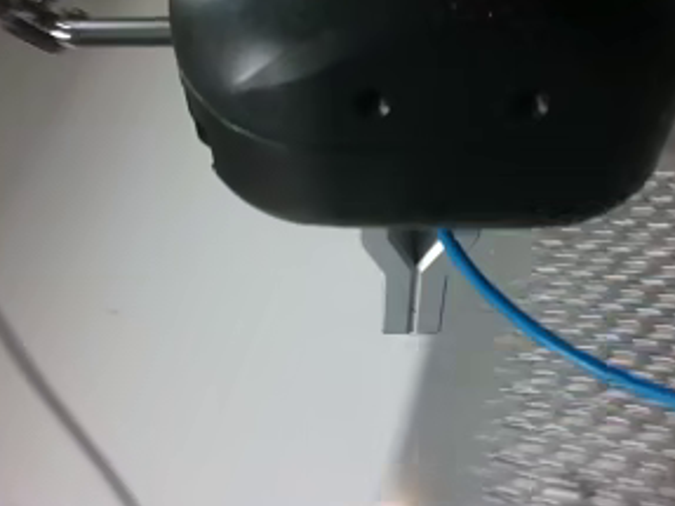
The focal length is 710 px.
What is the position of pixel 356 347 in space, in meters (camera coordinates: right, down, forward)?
(0.012, 0.060, 0.456)

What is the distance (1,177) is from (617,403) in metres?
0.56

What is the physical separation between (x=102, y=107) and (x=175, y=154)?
12.8cm

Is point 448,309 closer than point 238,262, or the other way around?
point 448,309

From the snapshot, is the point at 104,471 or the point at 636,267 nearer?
the point at 636,267

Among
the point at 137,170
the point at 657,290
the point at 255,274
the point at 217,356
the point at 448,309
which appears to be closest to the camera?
the point at 657,290

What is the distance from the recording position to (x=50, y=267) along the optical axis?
58.4 centimetres

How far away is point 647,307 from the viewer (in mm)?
405

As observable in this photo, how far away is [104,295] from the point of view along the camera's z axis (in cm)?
54.8

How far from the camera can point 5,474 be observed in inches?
19.28

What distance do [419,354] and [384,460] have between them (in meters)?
0.07

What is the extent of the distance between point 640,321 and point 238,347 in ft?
0.83

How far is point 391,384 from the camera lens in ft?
1.41

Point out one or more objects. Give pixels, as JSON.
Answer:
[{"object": "blue cable", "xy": [607, 368]}]

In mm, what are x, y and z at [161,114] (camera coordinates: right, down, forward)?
(-156, -122, 644)

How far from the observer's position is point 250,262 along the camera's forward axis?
0.53m

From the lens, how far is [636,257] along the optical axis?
1.389ft

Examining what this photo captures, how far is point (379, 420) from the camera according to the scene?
1.379ft
